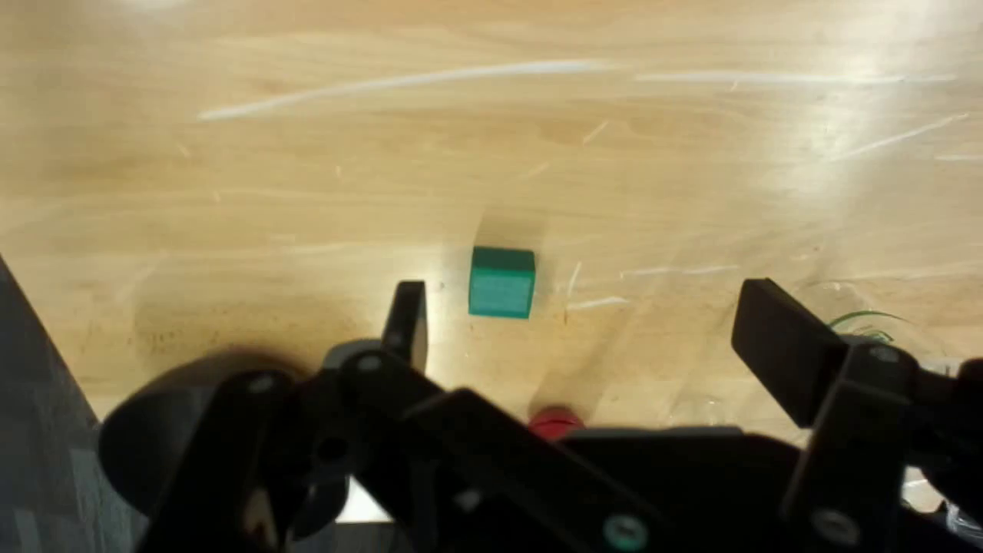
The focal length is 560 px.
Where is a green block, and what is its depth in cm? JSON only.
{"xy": [501, 290], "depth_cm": 34.0}
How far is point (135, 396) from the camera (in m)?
0.347
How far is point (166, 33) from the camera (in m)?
0.299
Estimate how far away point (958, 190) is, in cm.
33.7
